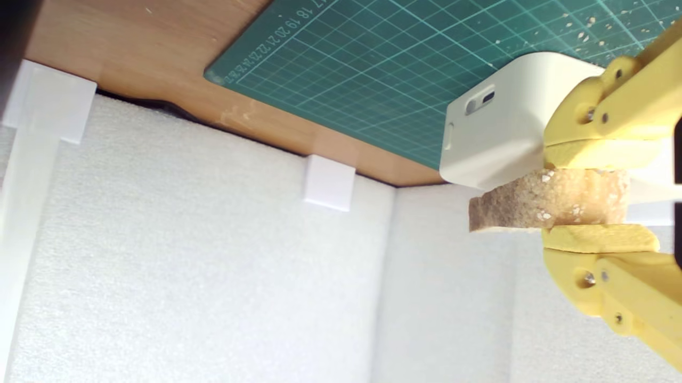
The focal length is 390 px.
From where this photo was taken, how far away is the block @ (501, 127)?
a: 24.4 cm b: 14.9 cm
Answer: a: 24.4 cm
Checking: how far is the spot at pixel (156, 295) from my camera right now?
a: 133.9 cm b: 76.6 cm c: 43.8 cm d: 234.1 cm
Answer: c: 43.8 cm
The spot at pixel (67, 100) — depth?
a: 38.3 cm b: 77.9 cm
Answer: a: 38.3 cm
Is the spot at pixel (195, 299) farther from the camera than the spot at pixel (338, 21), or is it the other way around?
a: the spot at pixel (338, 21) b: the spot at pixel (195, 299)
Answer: b: the spot at pixel (195, 299)
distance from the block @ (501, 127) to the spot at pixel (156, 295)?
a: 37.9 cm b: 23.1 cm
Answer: a: 37.9 cm
